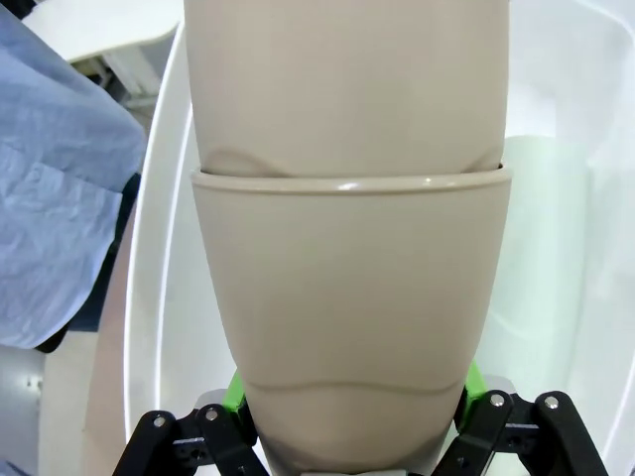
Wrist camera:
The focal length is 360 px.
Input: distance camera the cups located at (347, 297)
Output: That's 67 millimeters.
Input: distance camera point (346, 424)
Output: That's 81 millimeters.
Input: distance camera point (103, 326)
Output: That's 433 millimeters.
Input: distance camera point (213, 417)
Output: That's 94 millimeters.
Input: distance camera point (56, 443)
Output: That's 1204 millimeters.
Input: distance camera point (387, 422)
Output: That's 82 millimeters.
